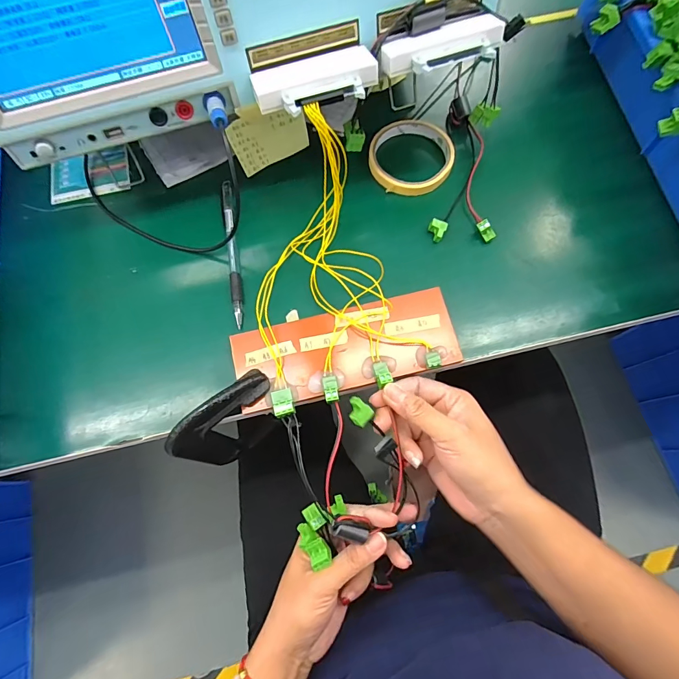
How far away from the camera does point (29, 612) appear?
3.051 feet

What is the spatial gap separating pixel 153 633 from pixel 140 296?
98.0 cm

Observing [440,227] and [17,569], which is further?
[17,569]

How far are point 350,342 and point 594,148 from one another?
35.6 centimetres

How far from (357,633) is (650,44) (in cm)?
60.4

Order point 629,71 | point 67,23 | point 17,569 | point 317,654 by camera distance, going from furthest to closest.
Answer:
point 17,569 → point 629,71 → point 317,654 → point 67,23

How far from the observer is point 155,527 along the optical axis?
1.017 meters

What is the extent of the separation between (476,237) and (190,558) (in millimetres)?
1092

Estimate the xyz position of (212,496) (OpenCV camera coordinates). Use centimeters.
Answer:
(-36.0, 44.4, 111.0)

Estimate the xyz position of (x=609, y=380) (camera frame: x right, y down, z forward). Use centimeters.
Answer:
(76.3, 11.6, 110.9)

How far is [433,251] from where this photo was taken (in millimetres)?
390

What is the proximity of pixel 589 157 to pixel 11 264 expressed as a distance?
2.026 feet

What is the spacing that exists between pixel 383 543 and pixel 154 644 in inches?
38.33

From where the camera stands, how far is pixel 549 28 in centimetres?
47.1

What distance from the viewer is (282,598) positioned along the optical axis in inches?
12.70

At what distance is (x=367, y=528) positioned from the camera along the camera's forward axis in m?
0.324

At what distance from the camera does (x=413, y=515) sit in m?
0.331

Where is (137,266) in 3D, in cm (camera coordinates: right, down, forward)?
(-20.3, -7.3, 39.4)

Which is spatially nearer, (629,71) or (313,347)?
(313,347)

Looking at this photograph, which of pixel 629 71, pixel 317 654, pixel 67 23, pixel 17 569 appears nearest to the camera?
pixel 67 23

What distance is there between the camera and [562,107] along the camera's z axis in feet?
1.490

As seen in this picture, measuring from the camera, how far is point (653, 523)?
107.1cm

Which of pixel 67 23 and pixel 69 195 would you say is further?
pixel 69 195
